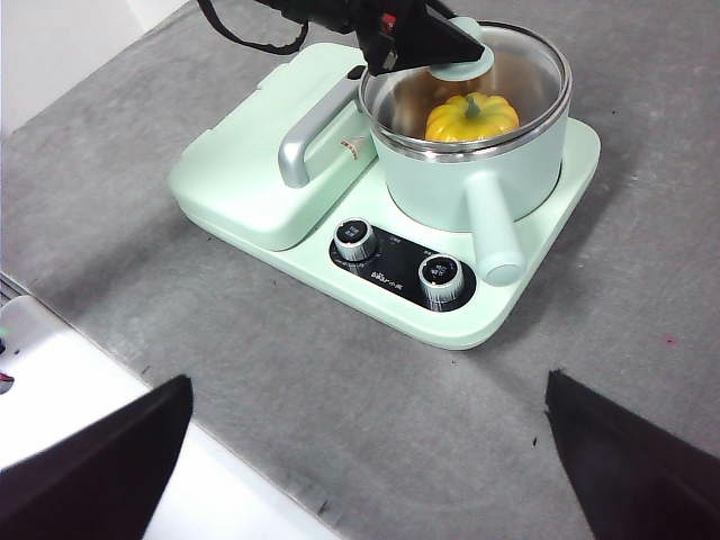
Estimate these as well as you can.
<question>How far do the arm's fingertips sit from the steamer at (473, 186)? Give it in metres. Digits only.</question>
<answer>0.270</answer>
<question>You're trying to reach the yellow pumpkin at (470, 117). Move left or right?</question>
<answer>right</answer>
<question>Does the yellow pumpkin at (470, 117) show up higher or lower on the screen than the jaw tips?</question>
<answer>higher</answer>
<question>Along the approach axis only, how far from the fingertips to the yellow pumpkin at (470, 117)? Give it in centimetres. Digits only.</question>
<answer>33.8</answer>
